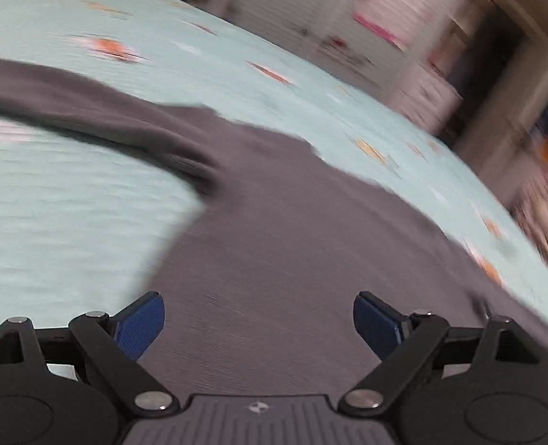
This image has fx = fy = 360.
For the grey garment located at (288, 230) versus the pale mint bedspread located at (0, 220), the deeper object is the grey garment.
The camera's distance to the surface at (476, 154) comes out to 2.799 m.
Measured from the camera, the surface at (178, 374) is 0.172 m away.
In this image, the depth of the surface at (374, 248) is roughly 0.402 m.
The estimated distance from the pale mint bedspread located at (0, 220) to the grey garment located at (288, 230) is 0.249 m.
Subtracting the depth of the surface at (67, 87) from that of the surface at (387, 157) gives 0.502 m.
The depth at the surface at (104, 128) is 0.294 m.
